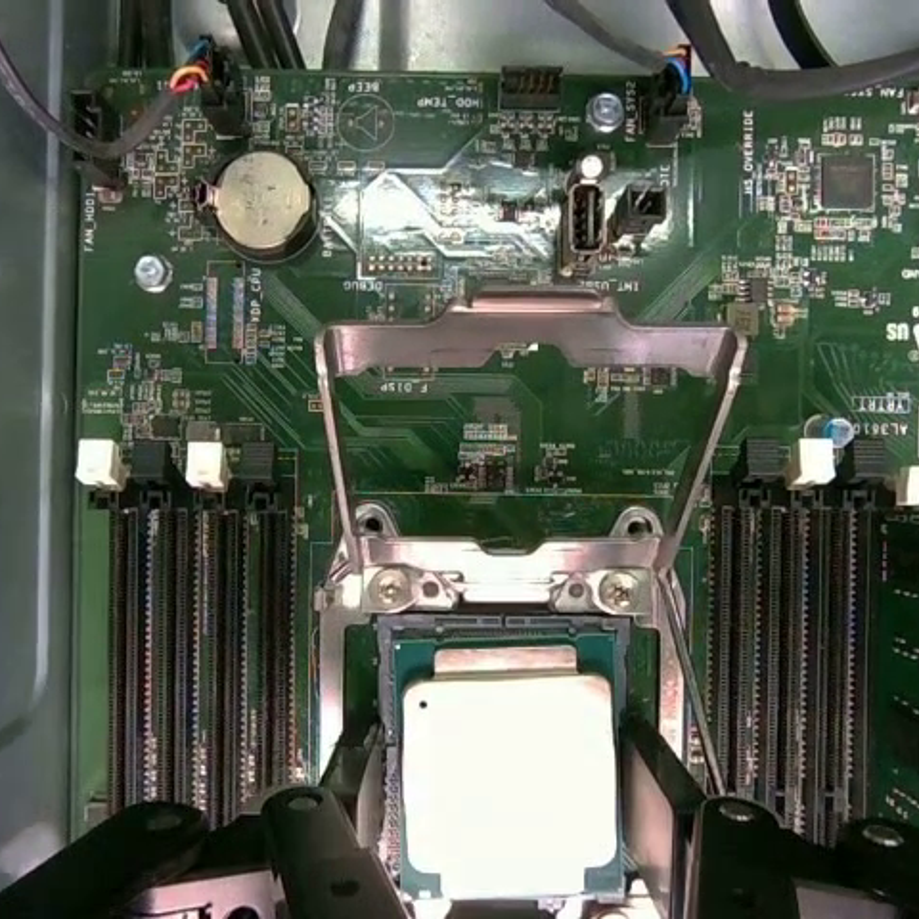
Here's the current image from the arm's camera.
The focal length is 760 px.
Should a person facing the camera turn left to look at the circuit board @ x=808, y=211?
Yes.
Reading the photo right to left like a line of Arabic text, do you come to the circuit board @ x=808, y=211 before or after the photo's centre?
Before.
